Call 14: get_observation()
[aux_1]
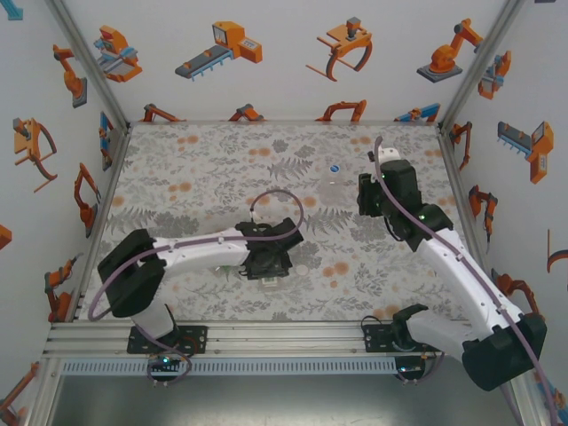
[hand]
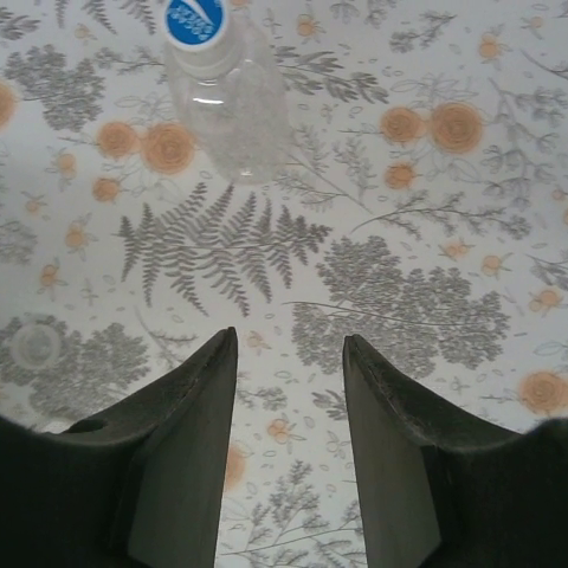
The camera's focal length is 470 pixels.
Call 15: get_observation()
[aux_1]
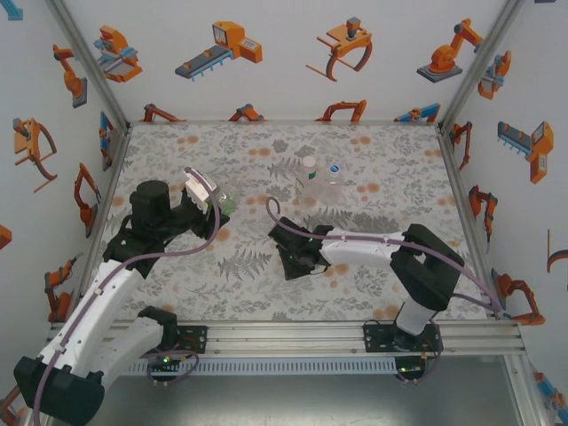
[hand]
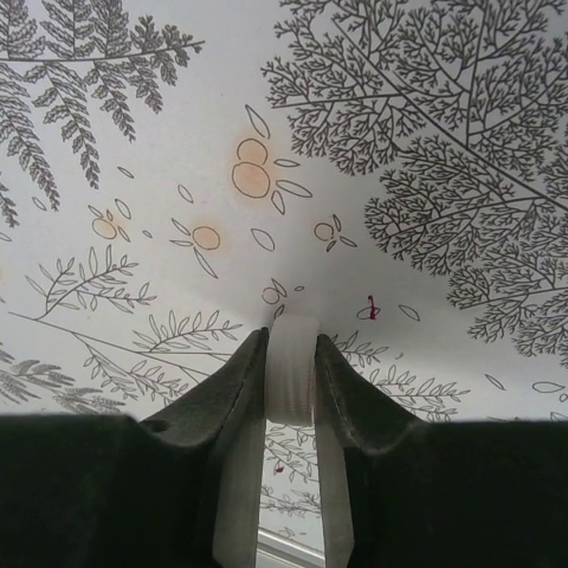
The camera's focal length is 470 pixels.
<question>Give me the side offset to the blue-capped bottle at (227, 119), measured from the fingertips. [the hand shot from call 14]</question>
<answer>left: 34mm</answer>
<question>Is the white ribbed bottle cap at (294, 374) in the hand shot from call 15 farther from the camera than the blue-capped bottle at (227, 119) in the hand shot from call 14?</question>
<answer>no</answer>
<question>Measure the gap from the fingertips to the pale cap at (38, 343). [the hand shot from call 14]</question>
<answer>274mm</answer>
